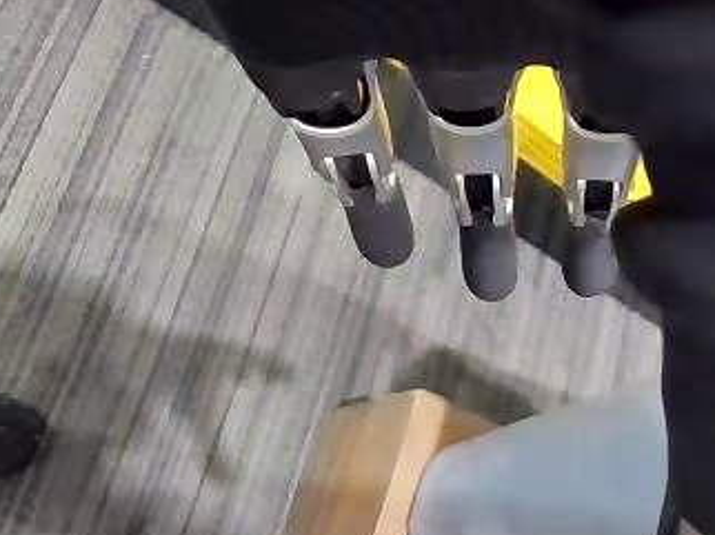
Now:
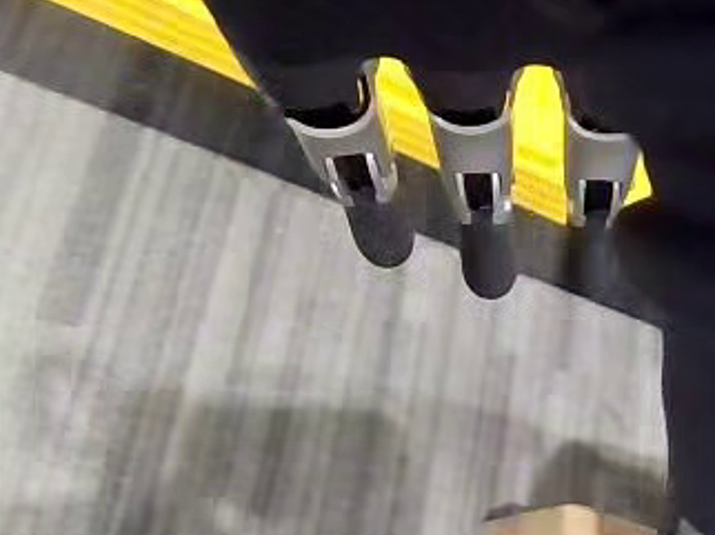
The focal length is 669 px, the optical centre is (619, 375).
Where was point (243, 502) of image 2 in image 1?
[60, 345]
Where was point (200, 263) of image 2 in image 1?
[45, 72]
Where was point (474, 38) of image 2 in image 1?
on the gripper
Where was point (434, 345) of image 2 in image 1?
[307, 219]
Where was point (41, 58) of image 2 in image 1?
out of view
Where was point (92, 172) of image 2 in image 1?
out of view
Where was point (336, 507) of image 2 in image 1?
[171, 366]
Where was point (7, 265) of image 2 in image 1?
out of view
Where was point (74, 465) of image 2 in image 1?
out of view
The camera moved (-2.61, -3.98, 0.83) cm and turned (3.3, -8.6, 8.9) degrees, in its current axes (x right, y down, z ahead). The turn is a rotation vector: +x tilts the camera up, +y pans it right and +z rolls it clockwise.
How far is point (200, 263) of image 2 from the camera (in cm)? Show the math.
In image 1: (45, 72)
Lens distortion: small
Corrected for the turn = (45, 72) rotated by (-3.3, 8.6, -8.9) degrees = (178, 220)
Shift in y = 220 - 263 = -43 px
Pixels from centre = 220 - 375 = -155 px
Depth = (focal length * move down - pixels from centre * move ahead) / shift = (669 * (-3.98) - (-155) * 0.83) / (-43) = (-2662.62 - (-128.65)) / (-43) = -2533.97 / (-43) = 58.9 cm
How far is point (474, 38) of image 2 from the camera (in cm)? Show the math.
In image 1: it moves with the camera, so can't triangulate
Depth by eye ~ 7.2 cm
